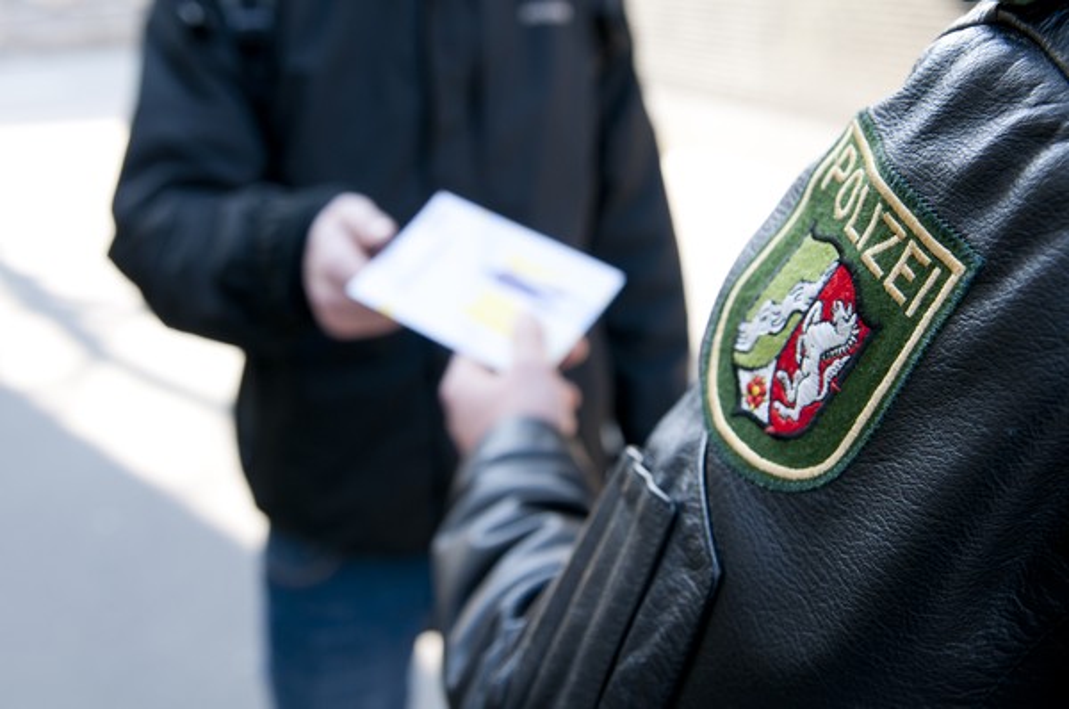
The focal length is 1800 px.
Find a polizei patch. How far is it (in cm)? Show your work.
Pixel: (827, 317)
Endpoints: (749, 474), (898, 182)
Apparent size = sqrt((898 - 749)^2 + (474 - 182)^2) = 328 px
Physical size ≈ 10.9 cm
Distance from the camera = focal length * physical size / apparent size = 1800 * 10.9 / 328 = 59.8 cm
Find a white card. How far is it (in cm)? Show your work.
Pixel: (485, 282)
Endpoints: (364, 268), (610, 300)
Apparent size = sqrt((610 - 364)^2 + (300 - 268)^2) = 248 px
Physical size ≈ 14.8 cm
Distance from the camera = focal length * physical size / apparent size = 1800 * 14.8 / 248 = 107.4 cm
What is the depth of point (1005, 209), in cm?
54.8
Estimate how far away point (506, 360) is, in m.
1.009
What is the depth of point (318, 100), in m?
1.125
